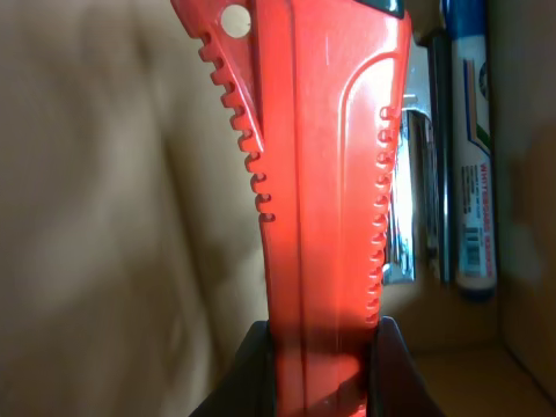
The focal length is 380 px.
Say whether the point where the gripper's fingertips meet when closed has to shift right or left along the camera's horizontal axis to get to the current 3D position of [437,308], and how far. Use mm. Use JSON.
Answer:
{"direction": "right", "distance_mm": 61}

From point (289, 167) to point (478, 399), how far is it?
0.460 ft

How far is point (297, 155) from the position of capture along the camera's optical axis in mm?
65

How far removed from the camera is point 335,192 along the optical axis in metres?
0.067

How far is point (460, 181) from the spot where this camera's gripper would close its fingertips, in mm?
91

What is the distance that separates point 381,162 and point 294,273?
2.6cm

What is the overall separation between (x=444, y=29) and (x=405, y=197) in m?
0.063

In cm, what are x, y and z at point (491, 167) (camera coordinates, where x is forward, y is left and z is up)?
(13.9, -8.3, 1.6)

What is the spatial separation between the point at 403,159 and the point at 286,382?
96 mm

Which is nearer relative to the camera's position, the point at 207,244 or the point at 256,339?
the point at 256,339

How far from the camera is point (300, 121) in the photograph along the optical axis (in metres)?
0.063

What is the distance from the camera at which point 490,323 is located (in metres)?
0.156

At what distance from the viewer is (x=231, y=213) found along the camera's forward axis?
6.08 inches

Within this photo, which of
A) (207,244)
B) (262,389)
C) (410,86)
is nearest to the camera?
(262,389)

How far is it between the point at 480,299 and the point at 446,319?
0.055 feet

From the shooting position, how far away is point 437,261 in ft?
0.496

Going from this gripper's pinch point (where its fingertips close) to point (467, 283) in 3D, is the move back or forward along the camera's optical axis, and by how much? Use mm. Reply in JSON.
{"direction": "forward", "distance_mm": 55}

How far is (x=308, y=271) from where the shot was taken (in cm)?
7.1

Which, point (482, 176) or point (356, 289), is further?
point (482, 176)

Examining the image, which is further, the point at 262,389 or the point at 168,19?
the point at 168,19

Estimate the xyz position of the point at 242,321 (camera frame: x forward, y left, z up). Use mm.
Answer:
(165, 15, -49)

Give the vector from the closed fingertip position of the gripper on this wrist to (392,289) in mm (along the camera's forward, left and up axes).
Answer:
(62, -41, 0)

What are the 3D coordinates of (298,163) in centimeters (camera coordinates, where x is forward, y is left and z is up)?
(6.5, -0.4, 0.8)

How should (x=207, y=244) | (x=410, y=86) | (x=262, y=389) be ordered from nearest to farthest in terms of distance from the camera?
(x=262, y=389) < (x=410, y=86) < (x=207, y=244)

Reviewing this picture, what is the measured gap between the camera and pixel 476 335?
6.22 inches

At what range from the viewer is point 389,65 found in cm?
5.9
